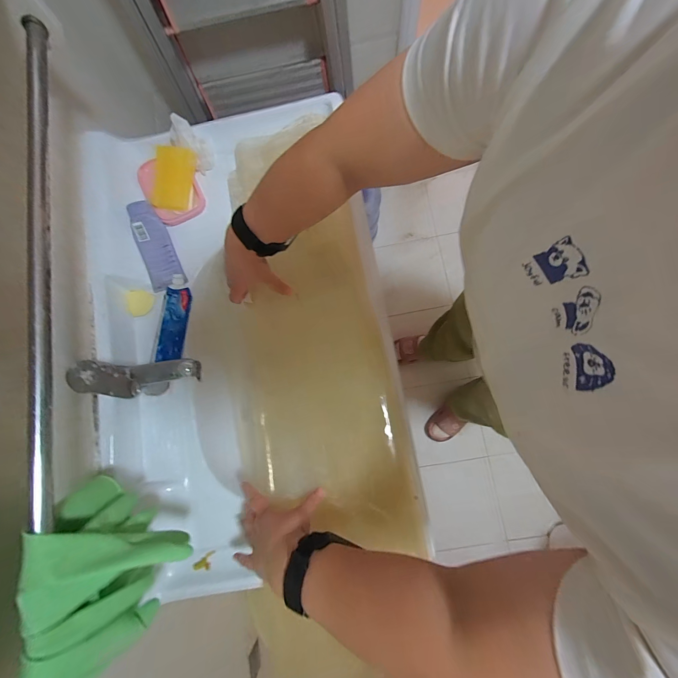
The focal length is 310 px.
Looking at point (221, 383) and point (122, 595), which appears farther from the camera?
point (221, 383)

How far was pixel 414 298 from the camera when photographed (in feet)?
4.249

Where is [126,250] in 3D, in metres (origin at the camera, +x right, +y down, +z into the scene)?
(-0.391, -0.162, 0.565)

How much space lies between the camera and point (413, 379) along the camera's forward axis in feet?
4.018

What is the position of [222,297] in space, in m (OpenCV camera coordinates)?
(-0.220, -0.079, 0.580)

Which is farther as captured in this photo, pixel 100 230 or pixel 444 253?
pixel 444 253

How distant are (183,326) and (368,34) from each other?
885mm

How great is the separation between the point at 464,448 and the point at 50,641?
1224 millimetres

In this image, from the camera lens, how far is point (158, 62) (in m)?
0.725

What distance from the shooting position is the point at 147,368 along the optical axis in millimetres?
433

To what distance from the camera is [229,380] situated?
1.975 ft

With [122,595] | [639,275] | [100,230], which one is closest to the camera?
[639,275]

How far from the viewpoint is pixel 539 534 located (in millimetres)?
1038

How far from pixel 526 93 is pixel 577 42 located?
0.026 metres

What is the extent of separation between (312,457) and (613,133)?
479 millimetres

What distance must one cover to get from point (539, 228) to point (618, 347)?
0.088 meters

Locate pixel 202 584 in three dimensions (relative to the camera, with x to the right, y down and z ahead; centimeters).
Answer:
(-20.2, 36.4, 45.6)

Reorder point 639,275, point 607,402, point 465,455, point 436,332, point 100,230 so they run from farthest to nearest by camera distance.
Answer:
point 465,455
point 436,332
point 100,230
point 607,402
point 639,275

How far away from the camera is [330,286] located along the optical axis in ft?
2.036

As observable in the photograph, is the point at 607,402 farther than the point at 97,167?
No

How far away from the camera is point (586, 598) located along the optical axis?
6.56 inches

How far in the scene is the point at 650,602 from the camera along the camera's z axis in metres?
0.142

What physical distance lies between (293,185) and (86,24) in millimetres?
729
